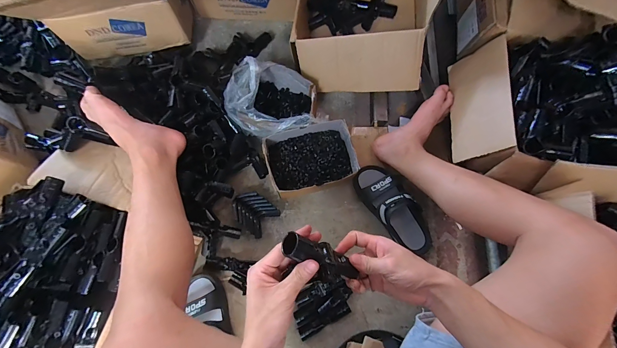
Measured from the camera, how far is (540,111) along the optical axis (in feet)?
1.65

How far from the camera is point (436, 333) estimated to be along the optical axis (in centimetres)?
45.2

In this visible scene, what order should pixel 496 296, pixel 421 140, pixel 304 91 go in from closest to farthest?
pixel 496 296, pixel 421 140, pixel 304 91

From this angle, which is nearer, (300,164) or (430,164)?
(430,164)

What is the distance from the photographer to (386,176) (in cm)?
69.3

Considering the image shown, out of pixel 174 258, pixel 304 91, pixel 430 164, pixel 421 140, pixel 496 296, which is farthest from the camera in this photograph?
pixel 304 91

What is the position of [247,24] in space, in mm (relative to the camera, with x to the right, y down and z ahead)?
(-198, -483, 875)

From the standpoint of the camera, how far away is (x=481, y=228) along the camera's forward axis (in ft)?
1.71

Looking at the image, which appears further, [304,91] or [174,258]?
[304,91]

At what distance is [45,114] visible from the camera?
78.8cm

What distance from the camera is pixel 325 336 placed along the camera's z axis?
2.081ft

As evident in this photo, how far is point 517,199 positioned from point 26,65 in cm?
127.5

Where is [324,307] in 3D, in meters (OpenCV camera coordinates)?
(0.037, 0.311, 0.633)

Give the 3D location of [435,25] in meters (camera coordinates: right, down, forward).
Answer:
(0.399, -0.464, 0.852)

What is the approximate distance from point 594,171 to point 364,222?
1.435 ft

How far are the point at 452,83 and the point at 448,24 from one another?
27.2 cm

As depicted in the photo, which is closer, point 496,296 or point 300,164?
point 496,296

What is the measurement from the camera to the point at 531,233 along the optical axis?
444mm

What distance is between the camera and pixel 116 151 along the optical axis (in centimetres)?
62.8

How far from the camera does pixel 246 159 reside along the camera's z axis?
0.71 m

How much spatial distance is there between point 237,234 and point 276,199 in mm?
132

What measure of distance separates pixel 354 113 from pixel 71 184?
70.2 centimetres

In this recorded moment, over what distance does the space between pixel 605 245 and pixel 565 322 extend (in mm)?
127
